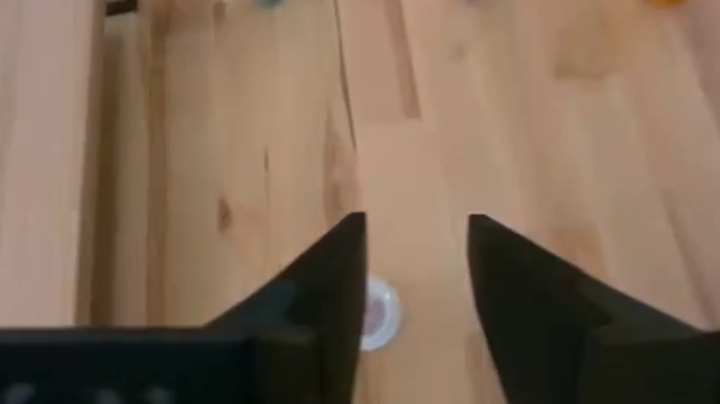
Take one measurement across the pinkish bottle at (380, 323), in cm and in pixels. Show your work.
Physical size ~ 3.6 cm
Edges: (378, 348), (386, 281)
Size in pixels = sqrt((386 - 378)**2 + (348 - 281)**2) = 67 px
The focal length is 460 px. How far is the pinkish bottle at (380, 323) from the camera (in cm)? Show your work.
Depth = focal length * physical size / size in pixels = 460 * 3.6 / 67 = 24.7 cm
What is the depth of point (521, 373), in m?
0.076
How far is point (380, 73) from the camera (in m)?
0.303
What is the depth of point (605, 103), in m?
0.290
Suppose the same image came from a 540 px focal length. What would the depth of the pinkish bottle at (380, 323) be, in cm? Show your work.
Depth = focal length * physical size / size in pixels = 540 * 3.6 / 67 = 29.0 cm
